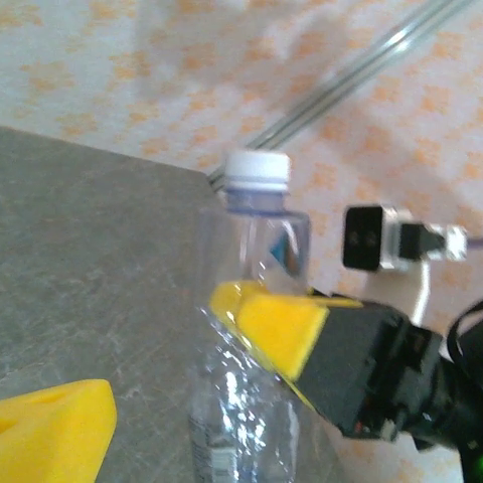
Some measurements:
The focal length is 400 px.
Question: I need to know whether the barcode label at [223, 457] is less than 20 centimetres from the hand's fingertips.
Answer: yes

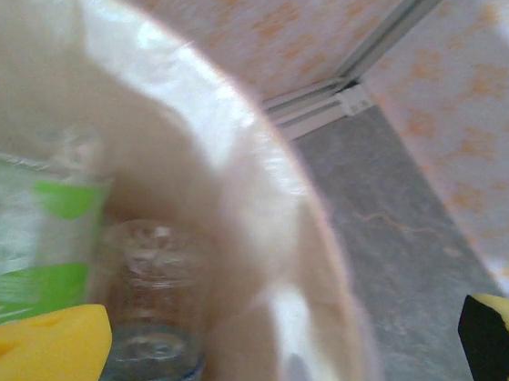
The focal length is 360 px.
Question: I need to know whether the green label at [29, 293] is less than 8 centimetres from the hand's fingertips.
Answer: no

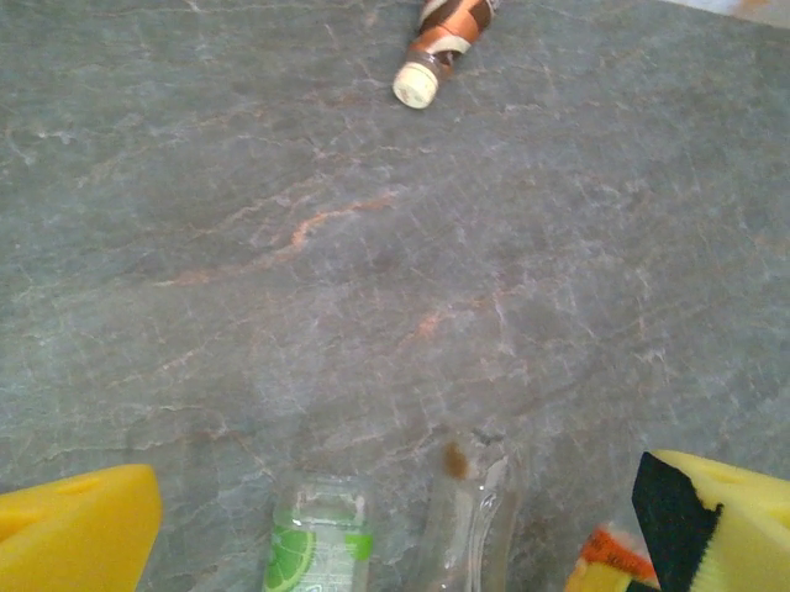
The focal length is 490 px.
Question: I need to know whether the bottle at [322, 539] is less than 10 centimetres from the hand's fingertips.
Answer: no

